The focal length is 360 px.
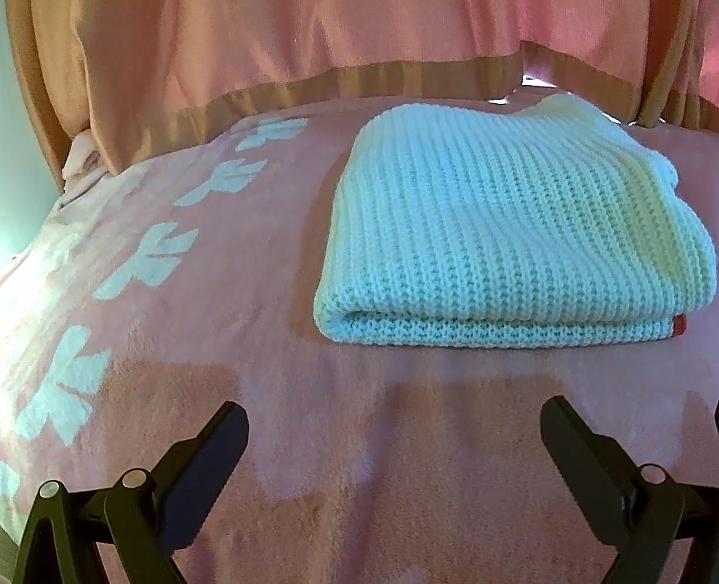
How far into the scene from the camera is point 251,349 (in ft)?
0.587

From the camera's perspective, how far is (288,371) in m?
0.167

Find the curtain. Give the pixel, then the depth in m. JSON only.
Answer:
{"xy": [334, 4], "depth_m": 0.361}

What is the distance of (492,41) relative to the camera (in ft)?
1.324

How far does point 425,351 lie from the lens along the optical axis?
0.168m

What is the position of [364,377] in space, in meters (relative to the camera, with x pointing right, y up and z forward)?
(0.002, -0.039, 0.161)

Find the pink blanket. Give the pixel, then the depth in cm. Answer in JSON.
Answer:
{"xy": [393, 500], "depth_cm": 11.8}

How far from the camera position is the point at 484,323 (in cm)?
16.4

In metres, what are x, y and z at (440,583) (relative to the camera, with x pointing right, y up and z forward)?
(0.025, -0.099, 0.090)

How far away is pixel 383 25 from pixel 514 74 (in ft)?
0.710

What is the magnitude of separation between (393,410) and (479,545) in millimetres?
68

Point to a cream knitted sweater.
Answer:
(509, 232)

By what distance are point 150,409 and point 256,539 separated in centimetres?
8.9

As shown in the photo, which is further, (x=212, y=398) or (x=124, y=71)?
(x=124, y=71)

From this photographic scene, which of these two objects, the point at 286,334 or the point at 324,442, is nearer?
the point at 324,442

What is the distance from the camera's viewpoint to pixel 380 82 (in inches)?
18.09

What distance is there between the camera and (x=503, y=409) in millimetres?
140

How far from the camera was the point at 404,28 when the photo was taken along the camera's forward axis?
386 millimetres

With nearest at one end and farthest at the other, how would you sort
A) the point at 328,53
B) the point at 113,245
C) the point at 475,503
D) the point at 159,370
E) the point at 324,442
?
the point at 475,503 < the point at 324,442 < the point at 159,370 < the point at 113,245 < the point at 328,53

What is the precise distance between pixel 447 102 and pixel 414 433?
47.4cm
